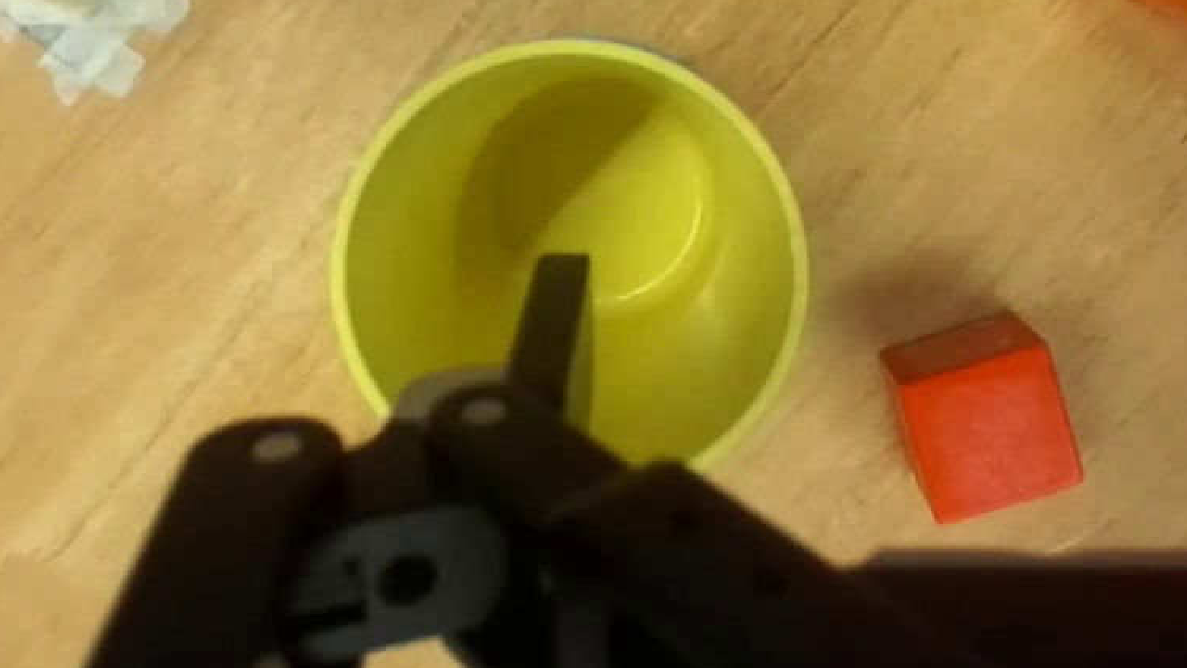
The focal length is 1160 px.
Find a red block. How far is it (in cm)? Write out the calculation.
Position in the image: (988, 420)
Opposite edges: (955, 326), (1009, 506)
Apparent size = sqrt((1009 - 955)^2 + (506 - 326)^2) = 188 px
Real size: about 4.4 cm
Depth = focal length * real size / apparent size = 1160 * 4.4 / 188 = 27.1 cm
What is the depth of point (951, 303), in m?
0.30
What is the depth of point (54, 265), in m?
0.29
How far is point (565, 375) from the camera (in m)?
0.13
